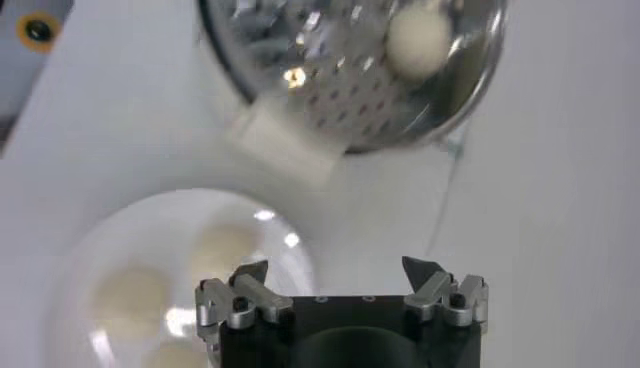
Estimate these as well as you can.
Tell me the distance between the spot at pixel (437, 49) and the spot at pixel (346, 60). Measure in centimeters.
approximately 9.5 cm
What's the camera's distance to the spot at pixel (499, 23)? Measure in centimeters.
approximately 33.7 cm
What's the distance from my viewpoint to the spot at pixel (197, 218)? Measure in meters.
approximately 0.406 m
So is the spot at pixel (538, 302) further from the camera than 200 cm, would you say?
no
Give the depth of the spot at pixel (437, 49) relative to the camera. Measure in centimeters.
approximately 33.9 cm
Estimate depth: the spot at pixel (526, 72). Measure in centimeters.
approximately 66.5 cm
